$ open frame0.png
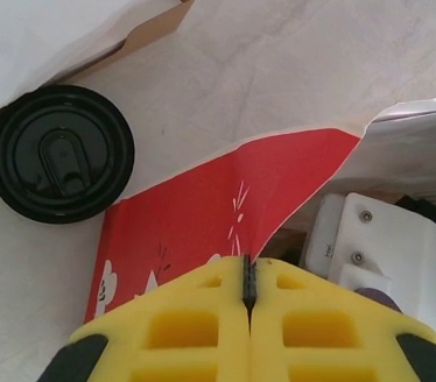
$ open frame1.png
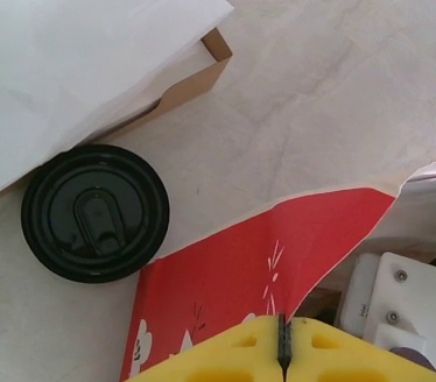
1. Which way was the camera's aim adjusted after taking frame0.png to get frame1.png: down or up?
up
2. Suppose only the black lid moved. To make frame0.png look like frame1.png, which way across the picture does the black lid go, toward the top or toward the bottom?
toward the bottom
